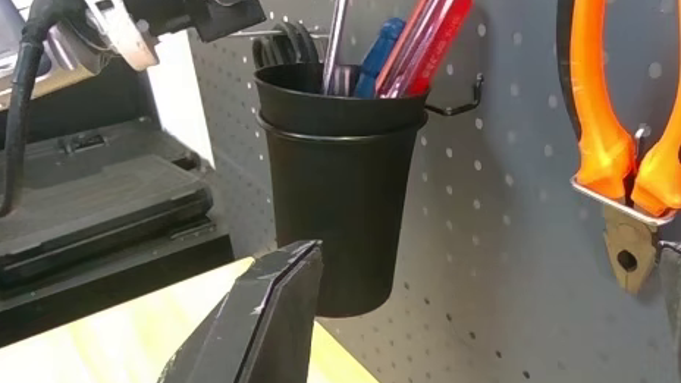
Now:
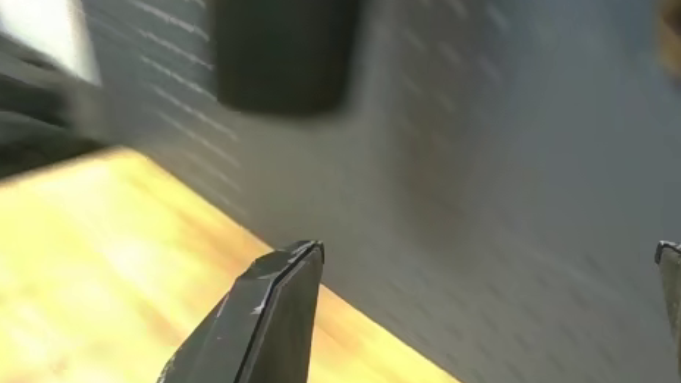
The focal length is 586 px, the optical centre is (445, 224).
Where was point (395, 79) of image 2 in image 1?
[447, 257]
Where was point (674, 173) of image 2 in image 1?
[656, 378]
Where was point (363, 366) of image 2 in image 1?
out of view
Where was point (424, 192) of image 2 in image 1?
[472, 347]
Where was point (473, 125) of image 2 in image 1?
[505, 304]
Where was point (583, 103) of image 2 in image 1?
[583, 308]
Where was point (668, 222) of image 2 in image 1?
out of view
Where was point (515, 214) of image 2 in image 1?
[540, 382]
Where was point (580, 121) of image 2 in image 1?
[582, 321]
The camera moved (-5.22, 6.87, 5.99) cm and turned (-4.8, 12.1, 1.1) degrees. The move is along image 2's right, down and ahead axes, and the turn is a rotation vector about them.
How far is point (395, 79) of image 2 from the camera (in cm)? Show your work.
In image 1: (447, 257)
Lens distortion: small
Without the rotation = (447, 257) rotated by (4.8, -12.1, -1.1) degrees = (322, 209)
Disparity in y = 209 - 79 = 130 px
Pixels from centre = 209 - 224 = -15 px
Depth = (focal length * move down - pixels from centre * move ahead) / disparity = (586 * 6.87 - (-15) * 5.99) / 130 = (4025.82 - (-89.85)) / 130 = 4115.67 / 130 = 31.7 cm
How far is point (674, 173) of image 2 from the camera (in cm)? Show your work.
In image 1: (656, 378)
Lens distortion: small
Without the rotation = (656, 378) rotated by (4.8, -12.1, -1.1) degrees = (524, 317)
Disparity in x = 524 - 674 = -150 px
Pixels from centre = 524 - 445 = 79 px
Depth = (focal length * move right - pixels from centre * move ahead) / disparity = (586 * (-5.22) - 79 * 5.99) / (-150) = (-3058.92 - 473.21) / (-150) = -3532.13 / (-150) = 23.5 cm
